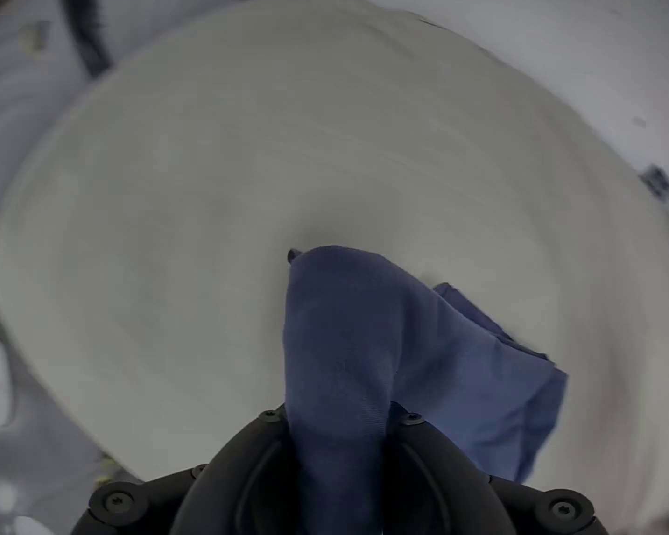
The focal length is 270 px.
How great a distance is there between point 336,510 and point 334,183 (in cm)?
24.1

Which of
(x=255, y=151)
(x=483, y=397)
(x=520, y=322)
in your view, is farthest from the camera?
(x=255, y=151)

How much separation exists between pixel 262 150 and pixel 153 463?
30.5 cm

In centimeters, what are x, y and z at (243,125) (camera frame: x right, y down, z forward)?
(-10.3, -16.2, 26.5)

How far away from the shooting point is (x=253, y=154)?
0.25m

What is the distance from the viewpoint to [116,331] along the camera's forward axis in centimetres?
17.5

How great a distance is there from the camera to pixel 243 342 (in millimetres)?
185

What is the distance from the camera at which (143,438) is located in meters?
0.15

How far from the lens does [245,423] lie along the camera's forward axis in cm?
16.3

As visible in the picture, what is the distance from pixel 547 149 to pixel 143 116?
2.109ft

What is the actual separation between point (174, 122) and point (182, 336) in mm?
261

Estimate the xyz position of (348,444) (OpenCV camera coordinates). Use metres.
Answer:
(0.004, 0.058, 0.075)

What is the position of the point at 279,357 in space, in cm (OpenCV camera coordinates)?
(-4.0, 6.5, 18.3)

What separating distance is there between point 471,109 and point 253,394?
1.536ft

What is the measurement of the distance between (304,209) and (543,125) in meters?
0.55

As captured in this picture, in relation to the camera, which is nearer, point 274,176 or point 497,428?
point 497,428

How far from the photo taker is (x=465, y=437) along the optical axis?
170 mm

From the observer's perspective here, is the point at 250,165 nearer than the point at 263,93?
Yes

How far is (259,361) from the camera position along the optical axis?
0.18 m

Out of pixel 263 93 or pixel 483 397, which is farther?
pixel 263 93

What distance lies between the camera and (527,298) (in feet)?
0.72

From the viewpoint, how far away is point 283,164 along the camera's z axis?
24.7 cm

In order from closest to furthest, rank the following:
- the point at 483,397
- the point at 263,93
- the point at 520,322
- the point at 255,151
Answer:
the point at 483,397 → the point at 520,322 → the point at 255,151 → the point at 263,93
